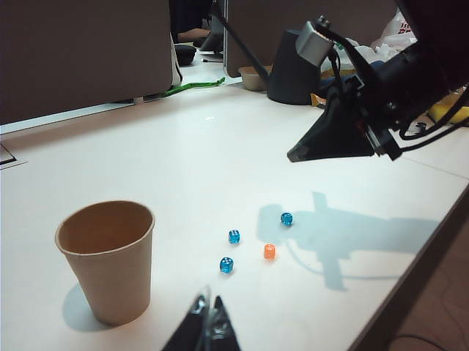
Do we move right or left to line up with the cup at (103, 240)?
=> To reach the cup at (103, 240), the hand has to go left.
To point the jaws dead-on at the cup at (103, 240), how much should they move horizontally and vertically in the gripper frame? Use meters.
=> To line the gripper up with the cup at (103, 240) in its own frame, it should move 0.120 m left and 0.124 m down.
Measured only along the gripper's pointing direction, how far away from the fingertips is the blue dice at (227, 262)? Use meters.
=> The approach-axis offset between the TCP and the blue dice at (227, 262) is 0.203 m.
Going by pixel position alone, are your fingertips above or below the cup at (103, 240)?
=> In the image, the fingertips are below the cup at (103, 240).
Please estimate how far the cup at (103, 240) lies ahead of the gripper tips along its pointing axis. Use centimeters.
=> The remaining forward travel before the fingers are even with the cup at (103, 240) is 17.7 cm.
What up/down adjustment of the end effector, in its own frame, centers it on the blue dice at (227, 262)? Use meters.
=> The TCP, moving up or down in the gripper's own frame to center on the blue dice at (227, 262), needs to go 0.175 m down.
